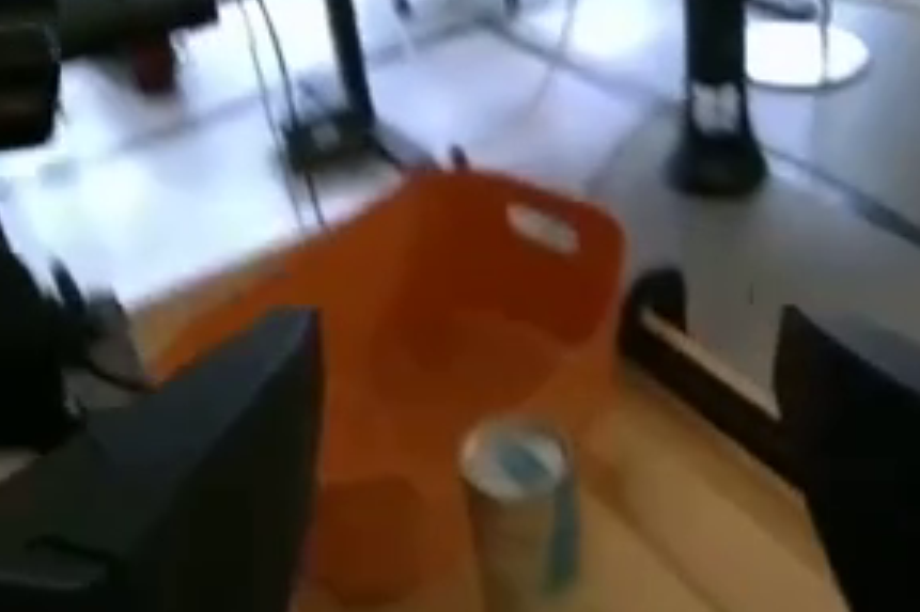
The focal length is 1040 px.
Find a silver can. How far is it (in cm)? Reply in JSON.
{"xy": [514, 501], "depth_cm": 46.3}
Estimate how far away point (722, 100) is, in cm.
243.6
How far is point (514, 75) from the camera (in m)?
3.131
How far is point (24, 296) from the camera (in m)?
0.603
